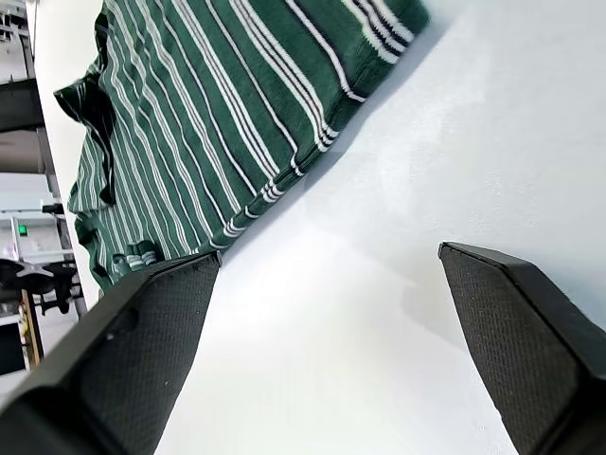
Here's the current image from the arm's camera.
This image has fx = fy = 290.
What is the distance between the camera and point column 304, row 416, in millimeters? A rough figure will do. Answer: Estimated at 176 millimeters.
How far away does point column 240, row 154 sit from the point where this was shot, in millimeters? A rough figure will do. Answer: Roughly 175 millimeters.
Which one is farther, camera-wise: point column 347, row 311 or point column 467, row 63? Answer: Probably point column 347, row 311.
Which one's nearer, point column 335, row 235 or point column 193, row 76? Answer: I'd say point column 335, row 235.
the camera and point column 459, row 254 less than 200 millimeters apart? Answer: Yes.
